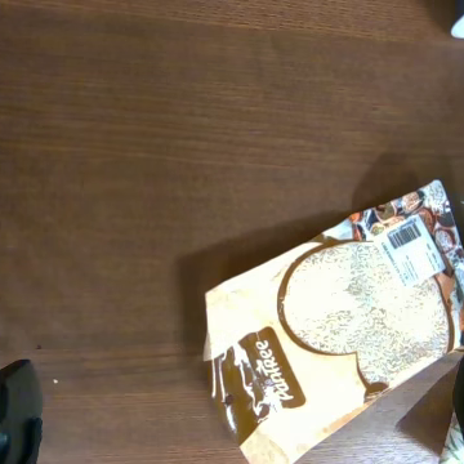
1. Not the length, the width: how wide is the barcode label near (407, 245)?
39 mm.
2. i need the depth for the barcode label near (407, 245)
332 mm.
